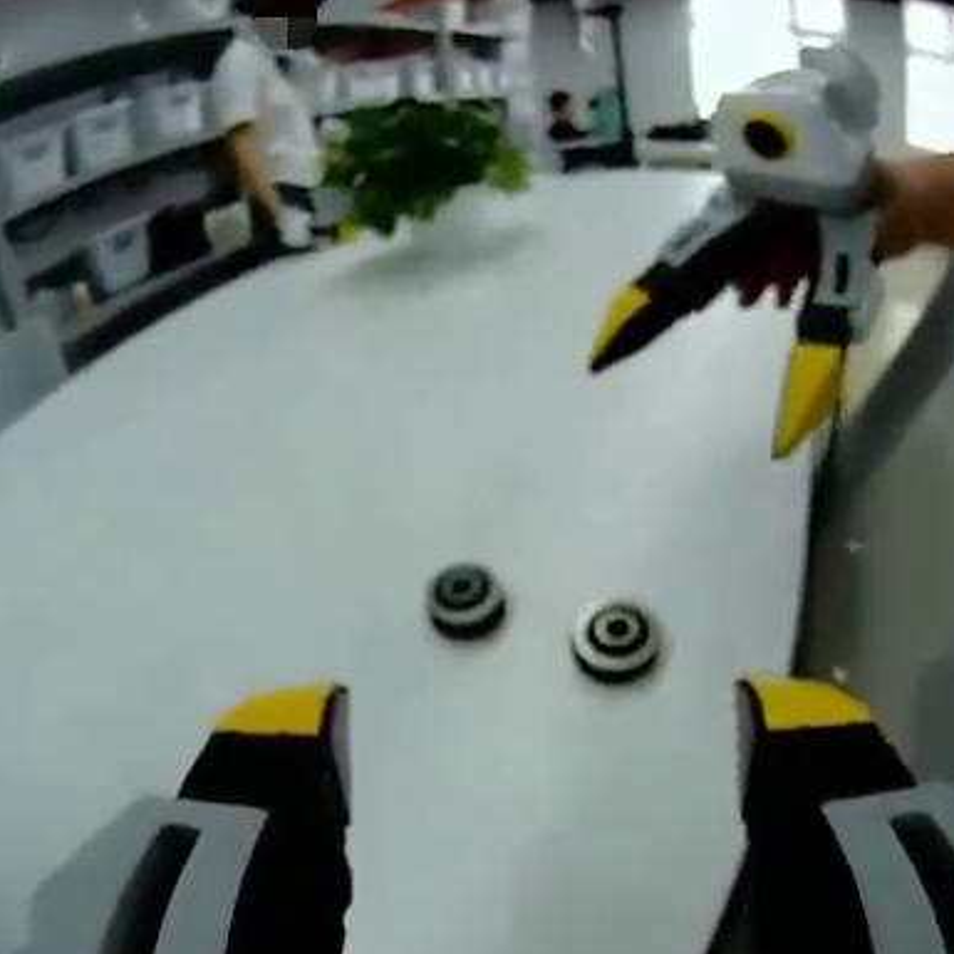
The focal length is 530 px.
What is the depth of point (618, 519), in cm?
32.9
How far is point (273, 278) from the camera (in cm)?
98.5
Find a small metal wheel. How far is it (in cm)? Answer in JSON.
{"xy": [467, 603], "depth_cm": 26.2}
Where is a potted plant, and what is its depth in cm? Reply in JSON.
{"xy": [410, 162], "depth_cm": 73.9}
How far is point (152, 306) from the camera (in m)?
1.996
